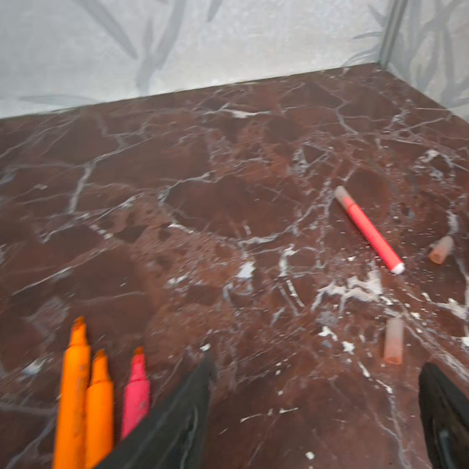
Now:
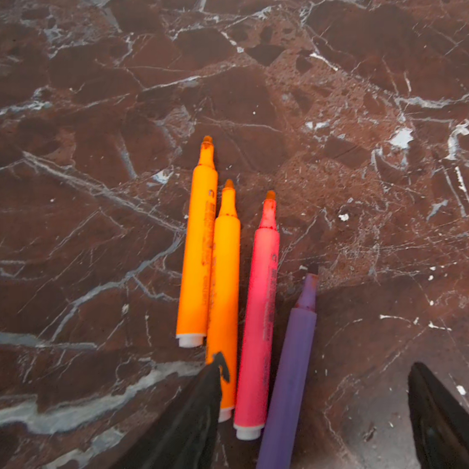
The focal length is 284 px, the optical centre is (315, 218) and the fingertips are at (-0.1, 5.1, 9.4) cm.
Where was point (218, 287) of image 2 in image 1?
[91, 452]
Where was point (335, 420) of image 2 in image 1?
out of view
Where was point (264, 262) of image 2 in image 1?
[135, 413]
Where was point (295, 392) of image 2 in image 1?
out of view
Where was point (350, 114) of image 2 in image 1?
[204, 263]
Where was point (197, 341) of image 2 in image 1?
out of view
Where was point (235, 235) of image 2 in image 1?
[107, 397]
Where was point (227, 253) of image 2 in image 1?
[98, 417]
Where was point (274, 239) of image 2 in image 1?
[143, 389]
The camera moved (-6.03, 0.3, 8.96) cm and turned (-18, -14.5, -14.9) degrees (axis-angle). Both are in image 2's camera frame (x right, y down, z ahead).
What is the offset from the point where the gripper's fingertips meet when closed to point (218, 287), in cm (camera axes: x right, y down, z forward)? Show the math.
Match in image 1: (91, 452)
Lens distortion: small
Without the rotation = (91, 452) rotated by (18, 14.5, 14.9) degrees = (183, 272)
Disparity in x = 183 − 218 = -35 px
Pixels from centre = 183 − 315 = -132 px
Depth = (focal length × move right − pixels from centre × move ahead) ÷ disparity = (284 × (-6.03) − (-132) × 8.96) ÷ (-35) = (-1712.52 − (-1182.72)) ÷ (-35) = -529.8 ÷ (-35) = 15.1 cm
Right of the camera ≈ -5.1 cm
Down from the camera ≈ 3.4 cm
Offset = (right, down, depth) − fingertips = (-5.1, 3.4, 15.1) − (-0.1, 5.1, 9.4) = (-5.0, -1.7, 5.7) cm
Would closing now pinch that exact spot? no
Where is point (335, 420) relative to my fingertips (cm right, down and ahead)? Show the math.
Match in image 1: out of view, so can't triangulate
Estimated depth ≈ 14.8 cm
Right of the camera ≈ 1.1 cm
Down from the camera ≈ 9.8 cm
Offset = (right, down, depth) − fingertips = (1.1, 9.8, 14.8) − (-0.1, 5.1, 9.4) = (1.2, 4.7, 5.4) cm
Would closing now pinch that exact spot? no
